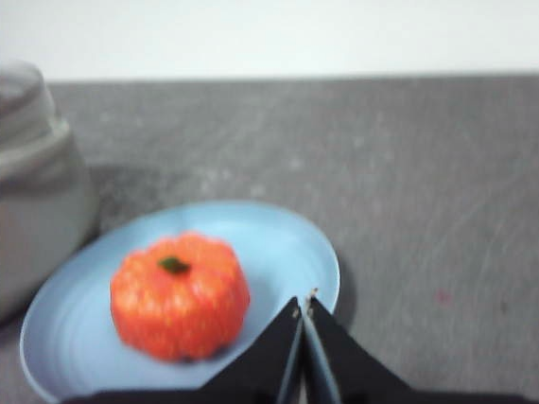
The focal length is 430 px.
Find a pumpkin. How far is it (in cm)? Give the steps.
Location: (179, 290)
Edge pixels: (112, 316), (245, 282)
Apparent size = sqrt((245 - 112)^2 + (316 - 282)^2) = 137 px
Actual size: about 7.5 cm
Distance from the camera = focal length * actual size / apparent size = 430 * 7.5 / 137 = 23.5 cm
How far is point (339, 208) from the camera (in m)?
0.386
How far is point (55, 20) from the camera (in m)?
0.817
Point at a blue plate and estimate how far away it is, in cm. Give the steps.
Location: (74, 355)
Edge pixels: (26, 373), (317, 228)
Apparent size = sqrt((317 - 26)^2 + (373 - 228)^2) = 325 px
Actual size: about 19.9 cm
Distance from the camera = focal length * actual size / apparent size = 430 * 19.9 / 325 = 26.3 cm
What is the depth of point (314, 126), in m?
0.555
